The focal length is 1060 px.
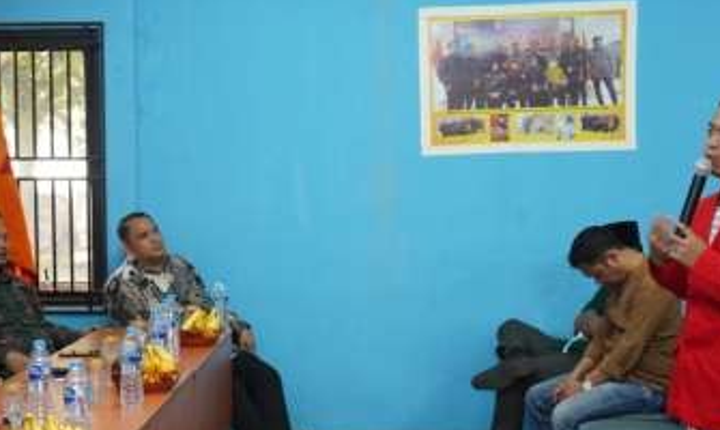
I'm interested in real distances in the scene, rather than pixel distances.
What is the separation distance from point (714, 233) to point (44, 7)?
11.2 feet

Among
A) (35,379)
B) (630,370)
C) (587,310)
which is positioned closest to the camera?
(35,379)

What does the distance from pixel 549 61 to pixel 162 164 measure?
1882mm

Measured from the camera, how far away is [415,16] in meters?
5.01

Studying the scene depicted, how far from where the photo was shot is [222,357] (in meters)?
4.32

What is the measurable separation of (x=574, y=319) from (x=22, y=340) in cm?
249

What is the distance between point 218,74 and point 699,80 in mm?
2240

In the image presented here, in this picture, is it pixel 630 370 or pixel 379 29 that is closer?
pixel 630 370

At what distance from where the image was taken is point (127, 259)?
187 inches

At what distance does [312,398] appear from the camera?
5.10m

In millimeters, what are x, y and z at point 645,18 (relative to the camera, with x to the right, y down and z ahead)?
(1313, -903, 4966)

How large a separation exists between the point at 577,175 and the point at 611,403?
142 centimetres

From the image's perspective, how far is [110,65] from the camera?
16.4ft

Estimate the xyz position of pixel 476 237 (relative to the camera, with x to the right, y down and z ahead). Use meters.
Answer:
(0.55, 0.11, 5.04)

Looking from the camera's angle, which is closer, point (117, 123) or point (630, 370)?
point (630, 370)

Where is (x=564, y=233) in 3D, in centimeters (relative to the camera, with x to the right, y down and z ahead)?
(96, 9, 502)

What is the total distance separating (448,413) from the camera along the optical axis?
5.08 m

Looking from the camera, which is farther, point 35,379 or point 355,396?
point 355,396

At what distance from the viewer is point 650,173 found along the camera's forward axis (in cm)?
499

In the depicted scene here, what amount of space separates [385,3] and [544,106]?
88 centimetres

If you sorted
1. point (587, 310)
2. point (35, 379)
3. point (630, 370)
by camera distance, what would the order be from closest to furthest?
point (35, 379) → point (630, 370) → point (587, 310)

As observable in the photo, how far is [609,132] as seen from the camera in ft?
16.3

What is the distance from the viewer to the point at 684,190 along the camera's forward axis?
501cm
